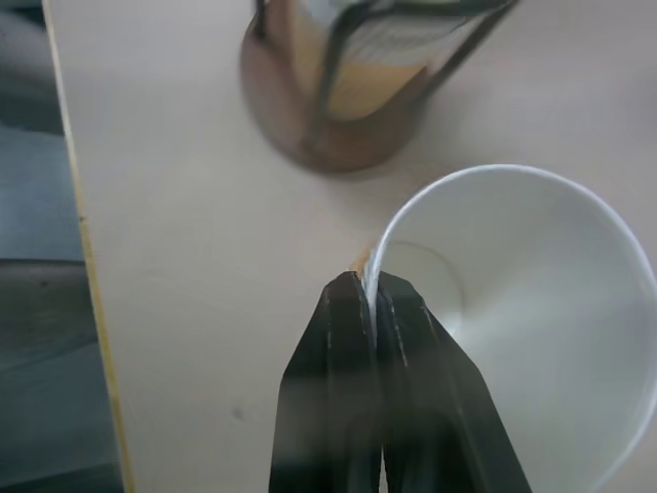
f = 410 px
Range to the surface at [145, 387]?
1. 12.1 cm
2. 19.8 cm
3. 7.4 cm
2
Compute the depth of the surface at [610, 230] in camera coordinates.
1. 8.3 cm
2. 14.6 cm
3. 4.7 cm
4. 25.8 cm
1
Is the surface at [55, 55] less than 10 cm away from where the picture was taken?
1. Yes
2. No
2
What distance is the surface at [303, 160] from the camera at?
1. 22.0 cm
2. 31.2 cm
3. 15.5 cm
1
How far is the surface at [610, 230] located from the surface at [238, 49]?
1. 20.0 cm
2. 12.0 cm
1
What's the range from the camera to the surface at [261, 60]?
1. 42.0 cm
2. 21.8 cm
2
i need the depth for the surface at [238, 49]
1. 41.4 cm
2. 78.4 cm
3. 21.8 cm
3
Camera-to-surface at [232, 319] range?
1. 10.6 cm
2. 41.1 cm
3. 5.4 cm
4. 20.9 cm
4
